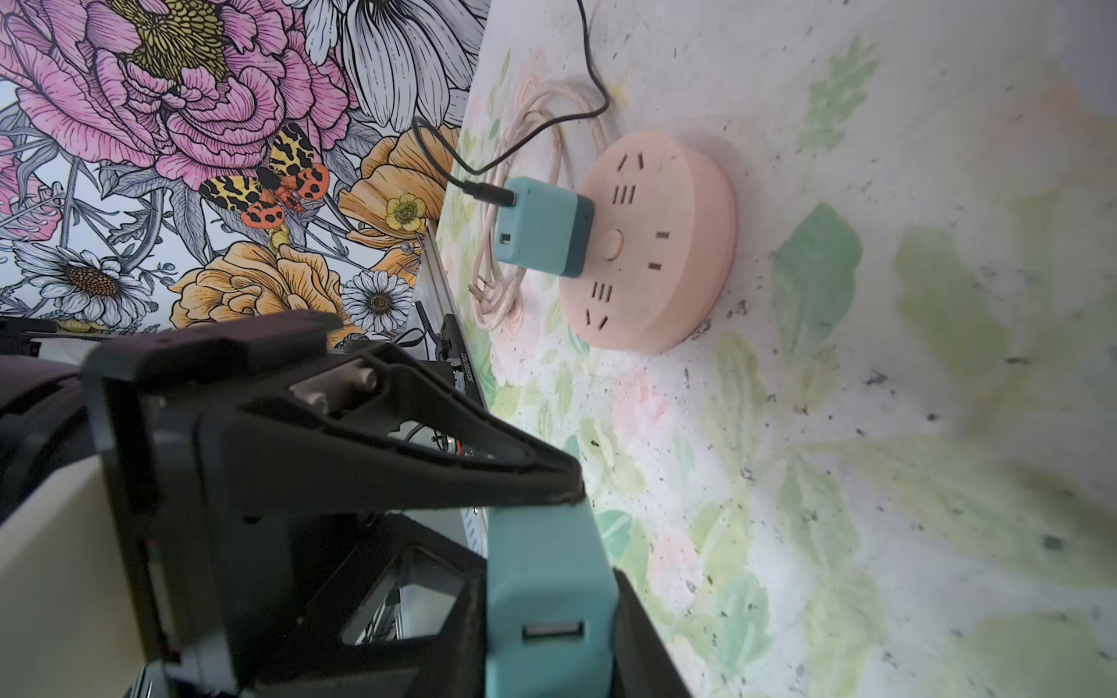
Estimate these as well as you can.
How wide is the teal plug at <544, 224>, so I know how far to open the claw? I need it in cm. 5.0
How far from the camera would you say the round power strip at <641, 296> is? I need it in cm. 18.2
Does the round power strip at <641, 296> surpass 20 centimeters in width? No.
